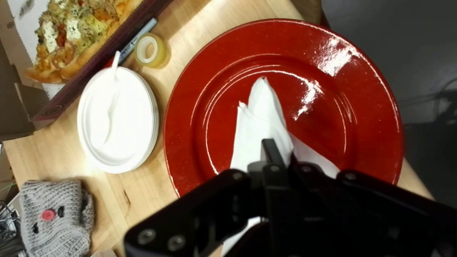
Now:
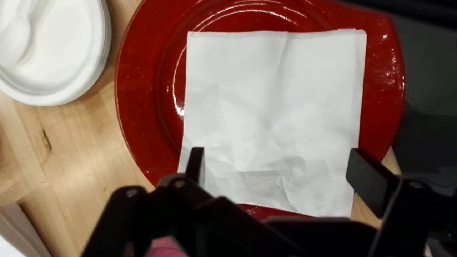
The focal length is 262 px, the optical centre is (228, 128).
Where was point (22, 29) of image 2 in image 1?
[105, 121]
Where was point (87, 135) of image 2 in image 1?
[152, 191]
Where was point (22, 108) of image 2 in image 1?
[110, 176]
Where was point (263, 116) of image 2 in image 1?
hidden
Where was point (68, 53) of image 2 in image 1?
[133, 132]
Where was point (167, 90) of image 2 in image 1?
[201, 148]
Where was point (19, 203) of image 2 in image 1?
[113, 249]
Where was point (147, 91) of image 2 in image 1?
[187, 151]
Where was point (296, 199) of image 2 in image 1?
hidden
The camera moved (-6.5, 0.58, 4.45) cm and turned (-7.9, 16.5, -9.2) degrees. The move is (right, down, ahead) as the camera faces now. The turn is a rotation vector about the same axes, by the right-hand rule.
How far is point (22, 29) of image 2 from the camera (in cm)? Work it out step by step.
In image 1: (105, 121)
Lens distortion: small
Without the rotation = (105, 121) rotated by (7.9, -16.5, 9.2) degrees = (-2, 48)
Parallax in x = -2 - 22 = -24 px
Pixels from centre = -2 - 228 = -230 px
Depth = (focal length × move right - pixels from centre × move ahead) / parallax = (262 × (-6.5) - (-230) × 4.45) / (-24) = (-1703 - (-1023.5)) / (-24) = -679.5 / (-24) = 28.3 cm
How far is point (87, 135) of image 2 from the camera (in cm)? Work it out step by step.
In image 1: (152, 191)
Lens distortion: small
Without the rotation = (152, 191) rotated by (7.9, -16.5, 9.2) degrees = (55, 139)
Parallax in x = 55 - 87 = -32 px
Pixels from centre = 55 - 228 = -173 px
Depth = (focal length × move right - pixels from centre × move ahead) / parallax = (262 × (-6.5) - (-173) × 4.45) / (-32) = (-1703 - (-769.85)) / (-32) = -933.15 / (-32) = 29.2 cm
